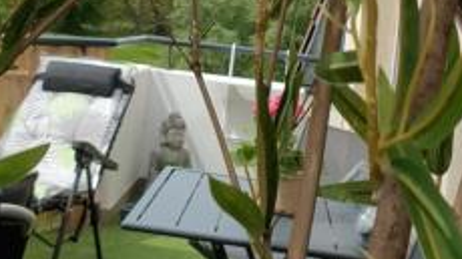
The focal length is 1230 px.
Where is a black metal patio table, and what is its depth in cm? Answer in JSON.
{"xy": [223, 233], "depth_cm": 416.2}
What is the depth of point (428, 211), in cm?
222.2
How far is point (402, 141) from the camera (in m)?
2.24
